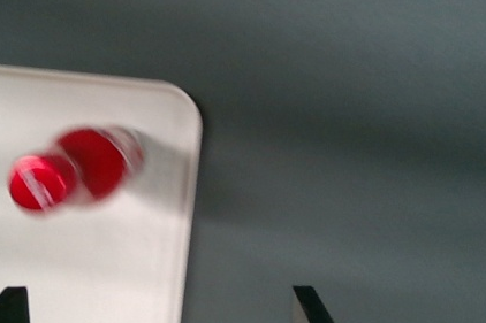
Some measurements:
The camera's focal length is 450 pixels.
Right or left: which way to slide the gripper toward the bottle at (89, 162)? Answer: left
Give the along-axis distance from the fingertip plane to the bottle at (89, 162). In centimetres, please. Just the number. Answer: 9.6
